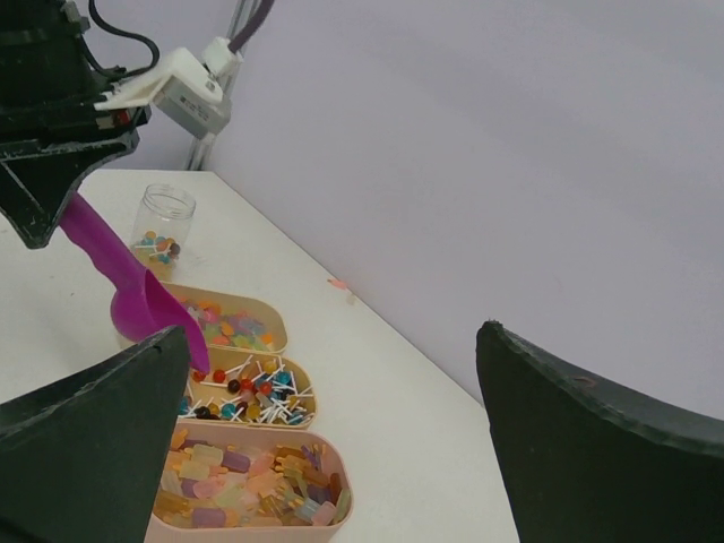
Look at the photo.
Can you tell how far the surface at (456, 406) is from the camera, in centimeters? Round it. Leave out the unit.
72

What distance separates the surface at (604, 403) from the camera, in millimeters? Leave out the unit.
87

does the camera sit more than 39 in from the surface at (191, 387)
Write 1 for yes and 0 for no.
0

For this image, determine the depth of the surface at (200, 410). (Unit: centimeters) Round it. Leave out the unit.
47

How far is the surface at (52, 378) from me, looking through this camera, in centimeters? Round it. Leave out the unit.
45

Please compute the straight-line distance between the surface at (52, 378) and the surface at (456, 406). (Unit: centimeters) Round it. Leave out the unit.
52

